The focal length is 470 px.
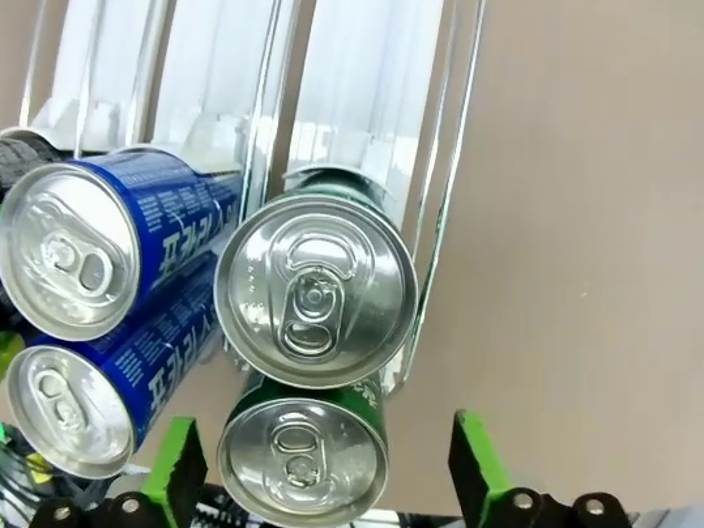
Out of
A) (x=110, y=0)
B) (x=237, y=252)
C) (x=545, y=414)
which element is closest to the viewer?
(x=237, y=252)

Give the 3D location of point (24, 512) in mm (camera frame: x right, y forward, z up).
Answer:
(-426, 454, -323)

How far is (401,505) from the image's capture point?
307 millimetres

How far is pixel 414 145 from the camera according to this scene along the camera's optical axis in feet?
0.793

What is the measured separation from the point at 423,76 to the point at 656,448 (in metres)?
0.318

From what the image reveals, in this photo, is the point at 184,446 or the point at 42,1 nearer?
the point at 184,446

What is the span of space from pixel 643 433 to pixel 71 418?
0.358 m

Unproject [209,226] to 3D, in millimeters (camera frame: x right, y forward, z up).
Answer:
(-56, 181, 15)

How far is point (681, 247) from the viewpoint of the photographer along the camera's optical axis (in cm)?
25.9

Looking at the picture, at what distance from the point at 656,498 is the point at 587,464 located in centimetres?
10.3

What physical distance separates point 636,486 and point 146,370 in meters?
0.370

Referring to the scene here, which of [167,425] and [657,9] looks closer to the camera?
[657,9]

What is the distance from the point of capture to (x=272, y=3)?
221 millimetres

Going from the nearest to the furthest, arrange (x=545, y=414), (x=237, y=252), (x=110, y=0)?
(x=237, y=252), (x=110, y=0), (x=545, y=414)

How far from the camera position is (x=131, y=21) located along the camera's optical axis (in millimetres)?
221

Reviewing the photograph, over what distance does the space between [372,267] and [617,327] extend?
22.9cm

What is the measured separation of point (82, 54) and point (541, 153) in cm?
26.4

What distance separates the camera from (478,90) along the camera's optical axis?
0.237m

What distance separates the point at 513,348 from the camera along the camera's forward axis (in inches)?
10.83

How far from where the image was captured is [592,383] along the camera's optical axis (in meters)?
0.282

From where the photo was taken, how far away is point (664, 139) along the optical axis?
0.242m

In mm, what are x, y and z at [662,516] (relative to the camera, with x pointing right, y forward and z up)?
(1283, 1456, -1017)

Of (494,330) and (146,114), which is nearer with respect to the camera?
(146,114)
